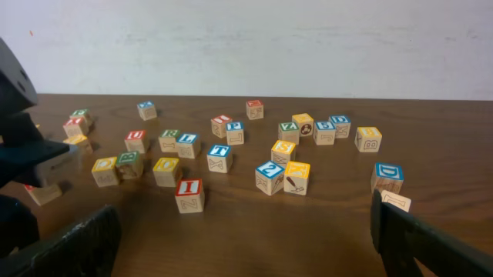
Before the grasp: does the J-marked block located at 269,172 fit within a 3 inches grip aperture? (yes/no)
Yes
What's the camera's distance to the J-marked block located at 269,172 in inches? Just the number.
12.8
